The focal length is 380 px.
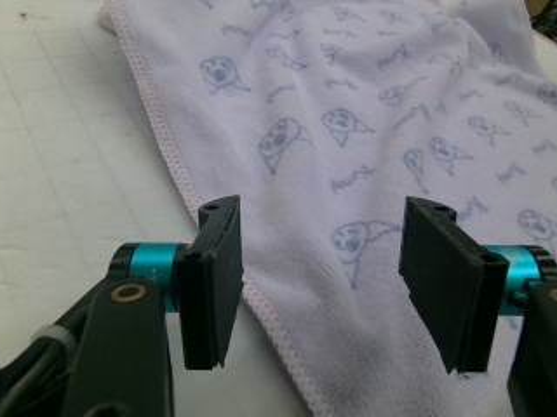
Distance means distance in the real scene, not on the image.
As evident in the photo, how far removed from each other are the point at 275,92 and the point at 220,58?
3.4cm

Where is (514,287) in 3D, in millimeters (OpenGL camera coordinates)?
(47, -16, -73)

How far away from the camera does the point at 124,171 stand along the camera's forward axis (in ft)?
0.478

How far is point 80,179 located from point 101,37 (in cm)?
10.5

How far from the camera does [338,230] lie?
0.475ft

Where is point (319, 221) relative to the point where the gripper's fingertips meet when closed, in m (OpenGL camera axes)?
(0.003, 0.003, -0.024)

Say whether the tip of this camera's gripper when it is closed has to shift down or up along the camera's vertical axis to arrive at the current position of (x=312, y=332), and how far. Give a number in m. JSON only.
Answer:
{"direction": "down", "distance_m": 0.026}

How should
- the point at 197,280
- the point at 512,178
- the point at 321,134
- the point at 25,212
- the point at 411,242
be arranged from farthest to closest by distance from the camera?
the point at 512,178, the point at 321,134, the point at 25,212, the point at 411,242, the point at 197,280

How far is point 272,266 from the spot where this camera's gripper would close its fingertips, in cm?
1.8

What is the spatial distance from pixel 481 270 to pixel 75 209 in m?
0.123

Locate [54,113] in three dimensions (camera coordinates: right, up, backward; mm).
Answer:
(-92, 39, -157)

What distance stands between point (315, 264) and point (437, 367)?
0.043 metres

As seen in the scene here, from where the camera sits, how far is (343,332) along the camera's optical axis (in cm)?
10.2

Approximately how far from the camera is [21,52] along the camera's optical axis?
0.579ft

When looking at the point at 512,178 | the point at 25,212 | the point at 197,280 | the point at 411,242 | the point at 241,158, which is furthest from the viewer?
the point at 512,178

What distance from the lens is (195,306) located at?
6.9 cm

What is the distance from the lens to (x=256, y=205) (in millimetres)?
136

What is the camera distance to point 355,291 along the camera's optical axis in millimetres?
122

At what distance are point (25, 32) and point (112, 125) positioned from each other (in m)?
0.081

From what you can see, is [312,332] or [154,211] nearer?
[312,332]

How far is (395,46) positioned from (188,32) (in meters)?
0.144

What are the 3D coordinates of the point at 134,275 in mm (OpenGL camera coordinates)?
(-28, -13, -74)

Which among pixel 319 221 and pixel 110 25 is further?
pixel 110 25

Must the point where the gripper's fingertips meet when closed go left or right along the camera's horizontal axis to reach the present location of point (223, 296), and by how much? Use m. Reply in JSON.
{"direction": "left", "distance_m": 0.023}

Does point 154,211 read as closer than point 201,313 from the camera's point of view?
No

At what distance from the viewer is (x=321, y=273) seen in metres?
0.114

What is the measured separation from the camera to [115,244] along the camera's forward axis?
0.409 ft
